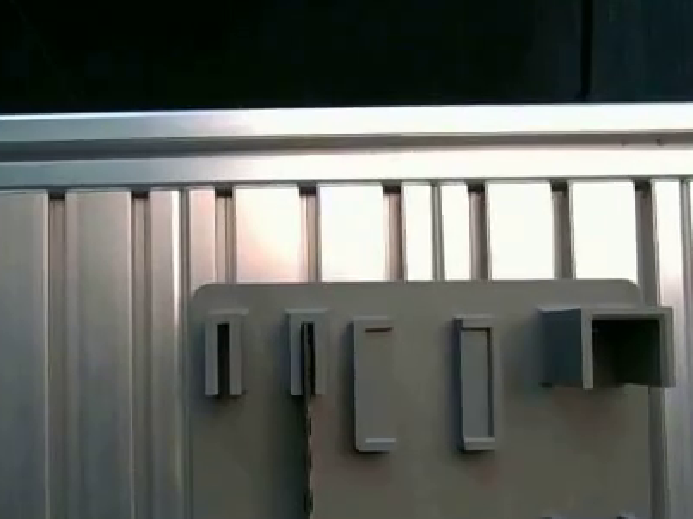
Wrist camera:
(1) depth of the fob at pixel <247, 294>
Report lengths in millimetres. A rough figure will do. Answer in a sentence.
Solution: I don't see the fob anywhere in the frame.
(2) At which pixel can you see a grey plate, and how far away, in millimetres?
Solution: <449, 506>, 308 mm
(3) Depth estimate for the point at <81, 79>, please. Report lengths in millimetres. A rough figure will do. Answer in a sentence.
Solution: The camera is 1120 mm from the point at <81, 79>.
